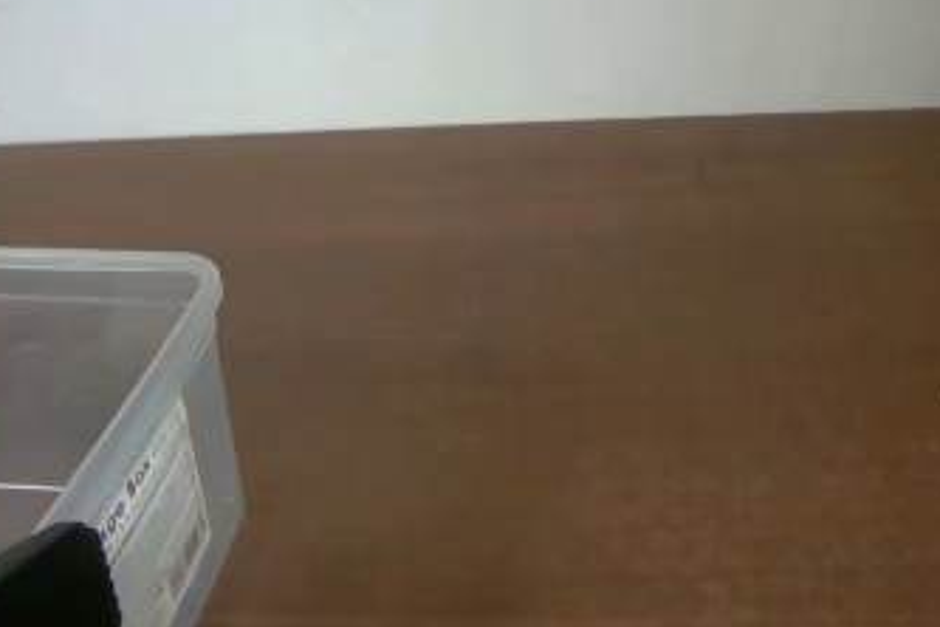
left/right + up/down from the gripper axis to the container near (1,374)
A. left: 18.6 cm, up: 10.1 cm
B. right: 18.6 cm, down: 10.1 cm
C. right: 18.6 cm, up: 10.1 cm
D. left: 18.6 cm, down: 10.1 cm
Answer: D
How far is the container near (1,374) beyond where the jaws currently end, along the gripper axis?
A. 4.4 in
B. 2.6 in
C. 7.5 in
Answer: C
